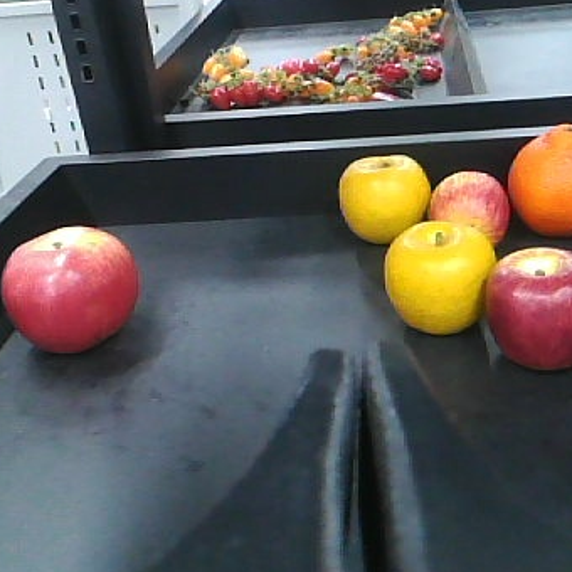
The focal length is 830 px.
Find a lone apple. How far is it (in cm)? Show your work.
Pixel: (71, 290)
Edge pixels: (44, 234), (99, 343)
Size in the image = √((99 − 44)² + (343 − 234)²) = 122 px
Physical size ≈ 9.1 cm
Depth = focal length × physical size ÷ size in the image = 830 × 9.1 ÷ 122 = 61.9 cm
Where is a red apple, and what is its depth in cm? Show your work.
Pixel: (545, 305)
Edge pixels: (545, 248), (545, 369)
Size in the image = 369 − 248 = 121 px
Physical size ≈ 8.3 cm
Depth = focal length × physical size ÷ size in the image = 830 × 8.3 ÷ 121 = 56.9 cm
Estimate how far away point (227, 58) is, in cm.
127.5
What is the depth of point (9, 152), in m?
1.639
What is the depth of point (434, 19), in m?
1.428
